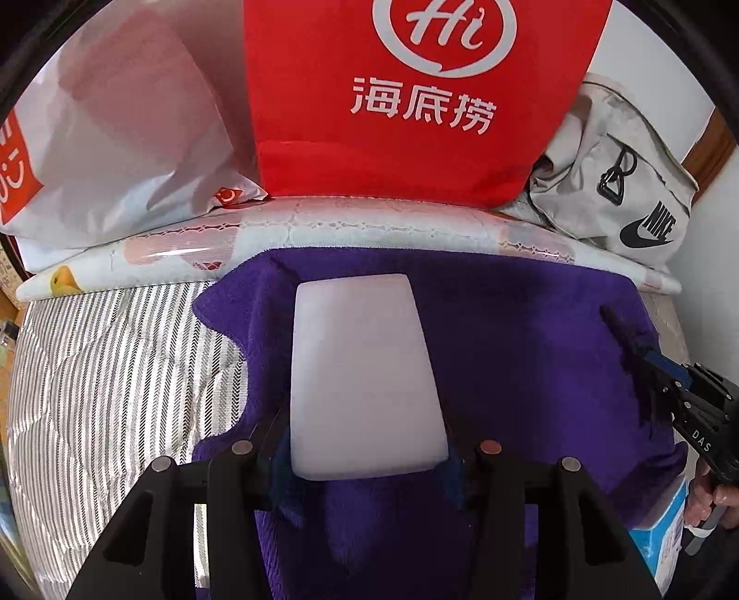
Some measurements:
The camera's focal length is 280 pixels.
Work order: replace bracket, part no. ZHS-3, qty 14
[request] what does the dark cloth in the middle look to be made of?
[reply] Soft fabric, maybe towelling or fleece.
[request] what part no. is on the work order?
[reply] ZHS-3
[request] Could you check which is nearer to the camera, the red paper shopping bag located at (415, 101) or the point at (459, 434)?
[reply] point at (459, 434)
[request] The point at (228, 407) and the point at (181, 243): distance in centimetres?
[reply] 9.9
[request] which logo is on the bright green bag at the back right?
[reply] Nike, but that bag is grey, not green.
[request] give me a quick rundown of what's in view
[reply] A white block sits between black gripper jaws over a purple cloth, with a rolled patterned sheet, a red bag, a white bag and a grey Nike bag behind it.
